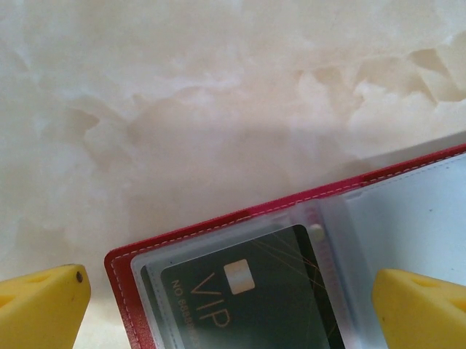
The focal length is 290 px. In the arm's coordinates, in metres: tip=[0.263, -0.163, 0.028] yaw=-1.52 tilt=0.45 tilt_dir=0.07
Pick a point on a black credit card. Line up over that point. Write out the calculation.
Black credit card: at (255, 294)
Where the gripper would land: (230, 276)
Offset right in the image: about 0.008 m
Offset up in the image: about -0.006 m
Image right, in the arm's axes = (cos(yaw), sin(yaw)) = (cos(-1.52), sin(-1.52)) = (0.051, -0.999)
Image up, in the arm's axes = (-sin(yaw), cos(yaw)) = (0.999, 0.051)
Move = offset right * image right + offset up * image up = 0.008 * (0.051, -0.999) + (-0.006) * (0.999, 0.051) = (-0.006, -0.008) m
New position = tip + move = (0.263, -0.163) + (-0.006, -0.008) = (0.257, -0.171) m
Distance to move = sqrt((-0.006)^2 + (-0.008)^2) = 0.010 m
Lined up already (within 0.02 m)? 0.010 < 0.02, so yes
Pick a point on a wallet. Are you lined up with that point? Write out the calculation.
Wallet: at (275, 274)
Where the gripper would land: (230, 276)
Offset right in the image: about 0.015 m
Offset up in the image: about 0.000 m
Image right, in the arm's axes = (cos(yaw), sin(yaw)) = (cos(-1.52), sin(-1.52)) = (0.051, -0.999)
Image up, in the arm's axes = (-sin(yaw), cos(yaw)) = (0.999, 0.051)
Move = offset right * image right + offset up * image up = 0.015 * (0.051, -0.999) + 0.000 * (0.999, 0.051) = (0.001, -0.015) m
New position = tip + move = (0.263, -0.163) + (0.001, -0.015) = (0.264, -0.178) m
Distance to move = sqrt(0.001^2 + (-0.015)^2) = 0.015 m
Lined up (within 0.02 m)? 0.015 < 0.02, so yes
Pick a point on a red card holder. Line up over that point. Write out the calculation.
Red card holder: at (346, 194)
Where the gripper would land: (230, 276)
Offset right in the image: about 0.041 m
Offset up in the image: about 0.028 m
Image right, in the arm's axes = (cos(yaw), sin(yaw)) = (cos(-1.52), sin(-1.52)) = (0.051, -0.999)
Image up, in the arm's axes = (-sin(yaw), cos(yaw)) = (0.999, 0.051)
Move = offset right * image right + offset up * image up = 0.041 * (0.051, -0.999) + 0.028 * (0.999, 0.051) = (0.030, -0.040) m
New position = tip + move = (0.263, -0.163) + (0.030, -0.040) = (0.293, -0.203) m
Distance to move = sqrt(0.030^2 + (-0.040)^2) = 0.050 m
Lined up already (within 0.02 m)? 0.050 >= 0.02, so no
